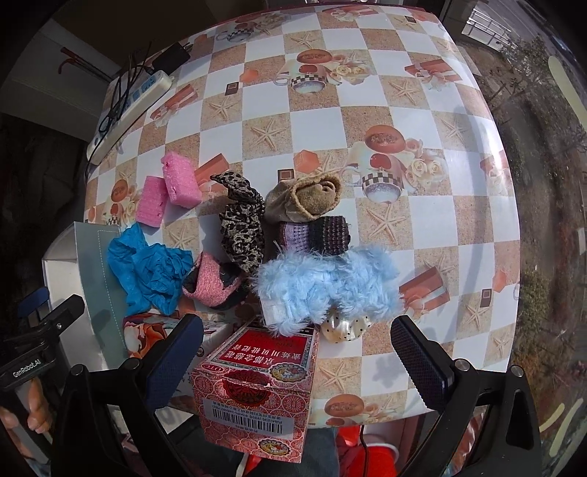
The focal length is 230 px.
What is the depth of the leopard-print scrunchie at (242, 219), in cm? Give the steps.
Real size: about 4.0 cm
Edges: (220, 225), (260, 218)
Size in pixels = sqrt((260 - 220)^2 + (225 - 218)^2) = 41 px
Distance from the camera = focal length * real size / size in pixels = 230 * 4.0 / 41 = 22.4 cm
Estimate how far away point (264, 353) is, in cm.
15.7
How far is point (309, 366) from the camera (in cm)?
14.3
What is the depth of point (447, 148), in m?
0.23
